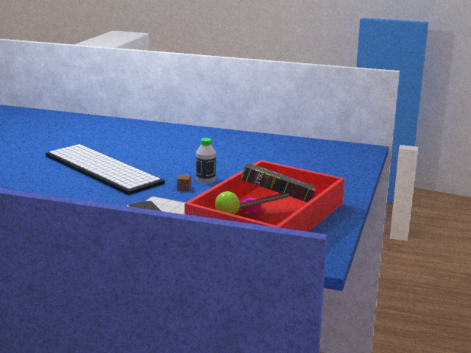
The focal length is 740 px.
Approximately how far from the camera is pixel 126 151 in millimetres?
2384

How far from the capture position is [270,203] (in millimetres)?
1997

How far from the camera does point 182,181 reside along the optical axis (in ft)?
6.788

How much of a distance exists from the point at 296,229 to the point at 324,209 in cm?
16.6

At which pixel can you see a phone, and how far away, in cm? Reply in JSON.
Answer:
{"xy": [263, 200], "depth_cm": 186.6}

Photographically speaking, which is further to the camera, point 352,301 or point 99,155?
point 352,301

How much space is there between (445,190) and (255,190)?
2.615 meters

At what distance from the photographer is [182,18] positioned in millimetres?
4729

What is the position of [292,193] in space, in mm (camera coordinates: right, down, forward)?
(149, 43, 1922)

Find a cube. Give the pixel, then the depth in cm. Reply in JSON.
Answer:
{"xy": [184, 182], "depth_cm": 207.0}

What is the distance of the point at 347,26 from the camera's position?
14.167ft

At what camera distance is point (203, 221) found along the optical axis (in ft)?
4.057

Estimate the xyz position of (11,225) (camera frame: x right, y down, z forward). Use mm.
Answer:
(-413, 90, 1355)

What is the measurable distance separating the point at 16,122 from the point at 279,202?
115.7 cm

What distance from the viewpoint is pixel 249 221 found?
171.6 centimetres

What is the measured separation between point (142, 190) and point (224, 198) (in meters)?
0.357

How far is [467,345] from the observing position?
2903mm

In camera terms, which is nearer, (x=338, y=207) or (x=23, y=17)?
(x=338, y=207)
